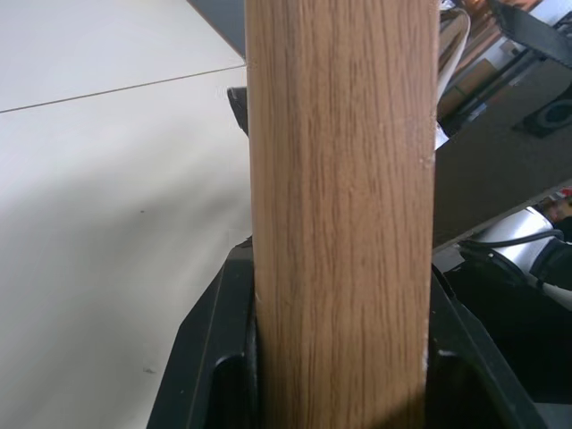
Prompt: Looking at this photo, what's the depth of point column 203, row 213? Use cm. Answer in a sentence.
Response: The distance between the lens and point column 203, row 213 is 33.8 cm.

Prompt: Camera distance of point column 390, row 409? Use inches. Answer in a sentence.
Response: From the viewpoint of this photo, point column 390, row 409 is 2.3 in away.

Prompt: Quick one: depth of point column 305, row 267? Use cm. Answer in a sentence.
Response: Measured from the camera, point column 305, row 267 is 5.8 cm away.

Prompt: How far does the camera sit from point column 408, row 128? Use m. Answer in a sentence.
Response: Along the camera's viewing axis, point column 408, row 128 is 0.059 m out.

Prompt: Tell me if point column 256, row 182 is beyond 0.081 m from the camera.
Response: nope

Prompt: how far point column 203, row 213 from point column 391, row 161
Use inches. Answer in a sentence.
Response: The 3D distance between point column 203, row 213 and point column 391, row 161 comes to 11.6 in.

